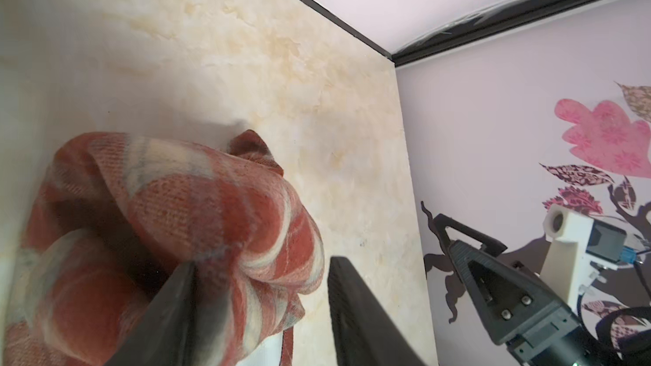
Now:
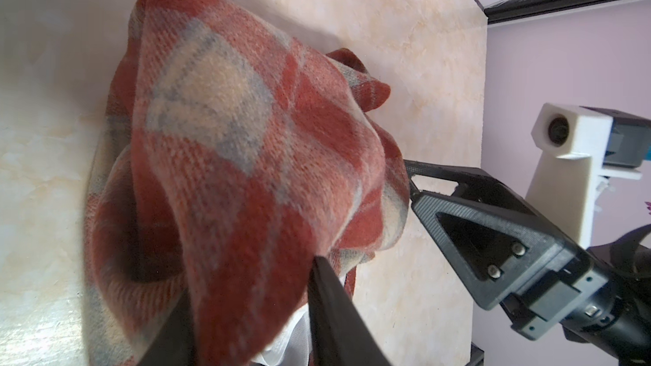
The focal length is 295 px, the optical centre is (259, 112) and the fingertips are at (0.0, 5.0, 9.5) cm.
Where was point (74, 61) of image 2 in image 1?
out of view
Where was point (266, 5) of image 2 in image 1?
[171, 109]
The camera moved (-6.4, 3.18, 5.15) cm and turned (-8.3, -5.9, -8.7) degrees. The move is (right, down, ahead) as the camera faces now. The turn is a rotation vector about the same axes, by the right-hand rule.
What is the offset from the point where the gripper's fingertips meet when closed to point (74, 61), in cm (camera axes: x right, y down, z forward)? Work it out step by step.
Same point in image 1: out of view, so can't triangulate
Depth by eye ~ 18.1 cm
Right of the camera = (x - centre x) * depth / focal length = (74 - 259) * 18.1 / 295 = -11.4 cm
Down from the camera = (y - centre y) * depth / focal length = (61 - 112) * 18.1 / 295 = -3.1 cm
From the fingertips = (right, down, depth) - fingertips = (-11.4, -3.1, 18.1) - (0.0, 5.0, 9.5) = (-11.4, -8.1, 8.6) cm
Between the fingers? no
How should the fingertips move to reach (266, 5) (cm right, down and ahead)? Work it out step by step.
Same point in image 1: (171, 109)
Lens distortion: small
Without the rotation = (171, 109) rotated by (8.3, 5.9, 8.7) degrees = (207, 56)
Disparity in x = 207 - 266 = -59 px
Pixels from centre = 207 - 259 = -52 px
Depth = (focal length * move right - pixels from centre * move ahead) / disparity = (295 * (-6.4) - (-52) * 5.15) / (-59) = (-1888 - (-267.8)) / (-59) = -1620.2 / (-59) = 27.5 cm
Right of the camera ~ 0.6 cm
Down from the camera ~ -9.4 cm
From the fingertips = (right, down, depth) - fingertips = (0.6, -9.4, 27.5) - (0.0, 5.0, 9.5) = (0.6, -14.4, 18.0) cm
Between the fingers? no
